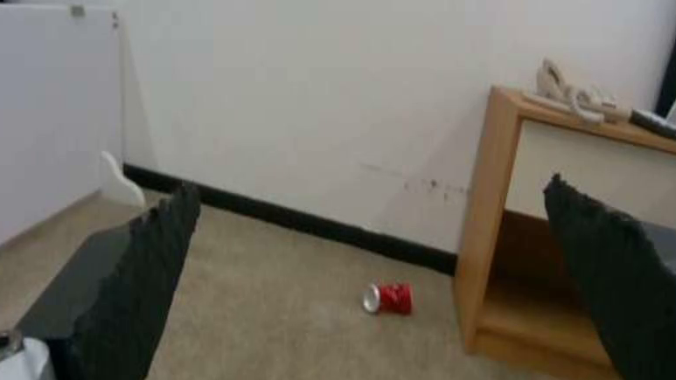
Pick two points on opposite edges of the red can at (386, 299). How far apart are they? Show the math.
Physical span ≈ 12.3 cm
Opposite edges: (363, 299), (412, 299)
Span in pixels = 412 − 363 = 49 px
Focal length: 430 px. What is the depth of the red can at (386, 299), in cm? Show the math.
Distance from the camera = focal length × physical span / span in pixels = 430 × 12.3 / 49 = 107.9 cm
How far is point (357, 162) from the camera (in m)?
1.25
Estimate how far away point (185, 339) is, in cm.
85.9
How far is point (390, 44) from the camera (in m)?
1.16
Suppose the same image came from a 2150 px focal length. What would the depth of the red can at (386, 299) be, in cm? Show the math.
Distance from the camera = focal length × physical span / span in pixels = 2150 × 12.3 / 49 = 539.7 cm
